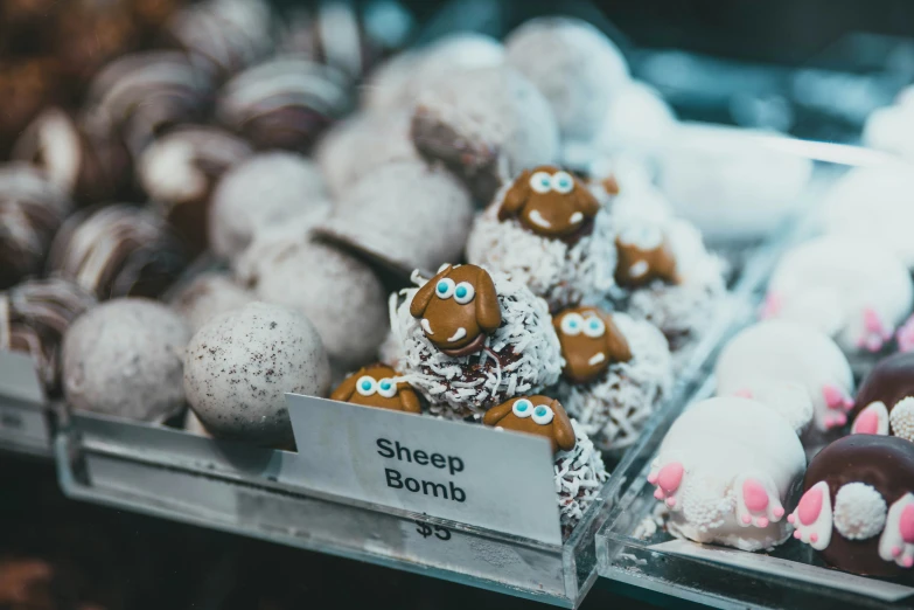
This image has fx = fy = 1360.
### Would the brown candy sheep head near (x=550, y=202) make it through a 10 mm-wide passage?
[A] Yes [B] No
B

### Judging by the image, how wide do you think the speckled chocolate truffle near (x=404, y=216) is?
[A] 46 mm [B] 23 mm
A

### I want to know how far the speckled chocolate truffle near (x=404, y=216) is from the camera.
[A] 596 mm [B] 888 mm [C] 400 mm [D] 269 mm
C

### Please report the distance between the lens and the price label card near (x=426, y=466).
[A] 692 mm [B] 343 mm
B

### Determine the physical width of the chocolate-dipped confection near (x=486, y=126).
[A] 45 mm [B] 74 mm [C] 122 mm [D] 201 mm
A

### Ranking the brown candy sheep head near (x=550, y=202) and the dark chocolate truffle near (x=118, y=251) by distance from the camera, which comes out farther?
[A] the dark chocolate truffle [B] the brown candy sheep head
A

### Could you tell me whether the coconut covered truffle near (x=472, y=340) would fit into a gap 20 mm wide?
[A] No [B] Yes
A

